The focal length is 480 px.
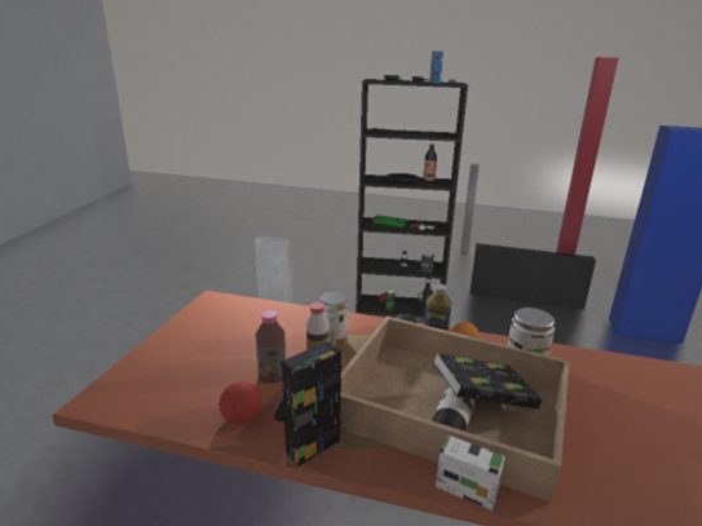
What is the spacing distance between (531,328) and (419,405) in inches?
11.07

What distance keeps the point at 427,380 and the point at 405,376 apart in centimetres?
4.7

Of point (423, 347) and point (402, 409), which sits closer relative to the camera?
point (402, 409)

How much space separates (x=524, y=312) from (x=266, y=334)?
548 mm

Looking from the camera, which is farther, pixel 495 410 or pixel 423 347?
pixel 423 347

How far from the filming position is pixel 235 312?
128.0cm

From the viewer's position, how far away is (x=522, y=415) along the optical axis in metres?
0.924

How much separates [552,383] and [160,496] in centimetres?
147.1

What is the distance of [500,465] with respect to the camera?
2.368 feet

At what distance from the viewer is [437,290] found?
1141 millimetres

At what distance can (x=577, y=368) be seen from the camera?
1071 mm

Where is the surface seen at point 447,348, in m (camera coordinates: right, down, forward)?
(0.218, 0.192, 1.071)

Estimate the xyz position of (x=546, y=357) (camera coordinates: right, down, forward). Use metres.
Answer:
(0.402, 0.196, 0.979)

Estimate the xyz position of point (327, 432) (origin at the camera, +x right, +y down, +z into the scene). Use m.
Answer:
(-0.039, 0.292, 0.831)

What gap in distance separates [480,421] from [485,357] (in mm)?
169

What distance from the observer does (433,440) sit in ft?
2.645

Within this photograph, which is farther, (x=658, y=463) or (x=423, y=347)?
(x=423, y=347)

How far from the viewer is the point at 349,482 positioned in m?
0.784

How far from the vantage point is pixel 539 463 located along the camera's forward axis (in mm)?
733

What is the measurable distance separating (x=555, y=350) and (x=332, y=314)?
54.0cm

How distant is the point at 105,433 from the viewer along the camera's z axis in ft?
2.950
